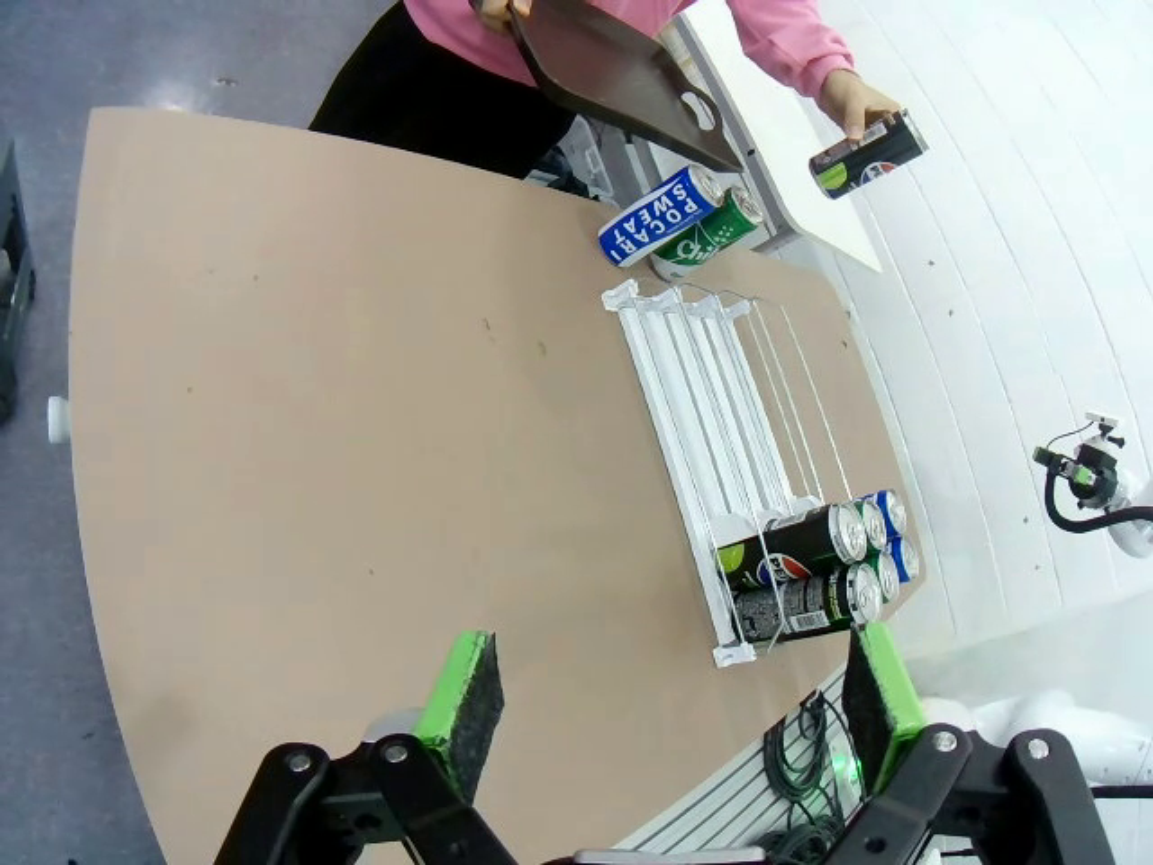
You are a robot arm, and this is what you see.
How much is the width of the can at pixel (x=690, y=193) in cm? 4.7 centimetres
Which of the can at pixel (x=690, y=193) and the white rack is at the greater distance from the camera? The white rack
